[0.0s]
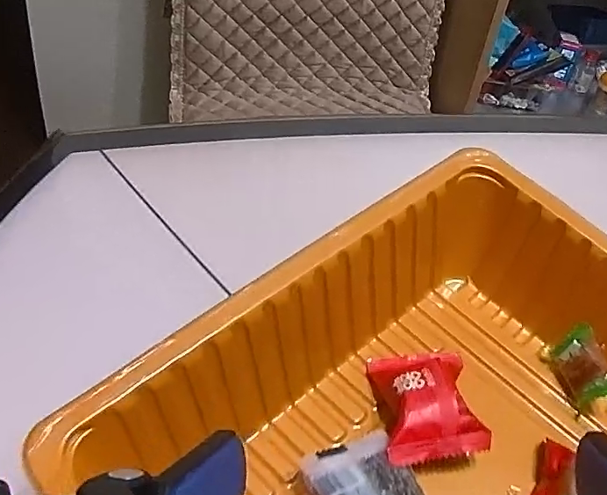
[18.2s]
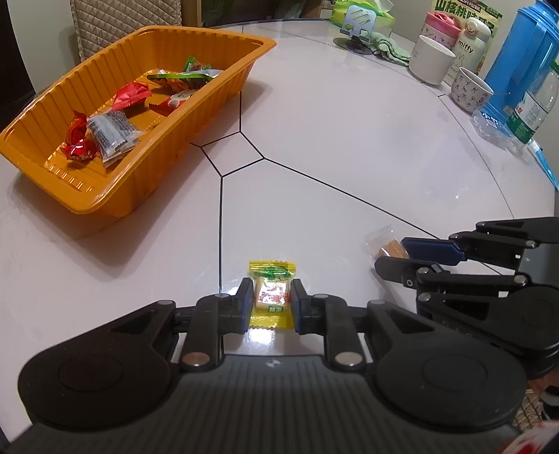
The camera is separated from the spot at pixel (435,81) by thirty-nine centimetres.
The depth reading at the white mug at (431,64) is thirty-six centimetres.
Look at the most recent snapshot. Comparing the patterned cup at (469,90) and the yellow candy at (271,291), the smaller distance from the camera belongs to the yellow candy.
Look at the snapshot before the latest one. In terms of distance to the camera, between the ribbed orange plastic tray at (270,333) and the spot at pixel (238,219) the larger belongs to the spot at pixel (238,219).
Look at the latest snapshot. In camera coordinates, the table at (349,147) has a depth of twenty-six centimetres.
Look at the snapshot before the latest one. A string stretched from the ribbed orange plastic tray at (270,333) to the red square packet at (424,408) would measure seven centimetres.
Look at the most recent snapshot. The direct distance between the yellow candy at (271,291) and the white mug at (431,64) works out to fifty-one centimetres.
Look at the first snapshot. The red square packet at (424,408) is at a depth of twenty-eight centimetres.
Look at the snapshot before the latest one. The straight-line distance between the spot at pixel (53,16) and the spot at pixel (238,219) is one hundred three centimetres.
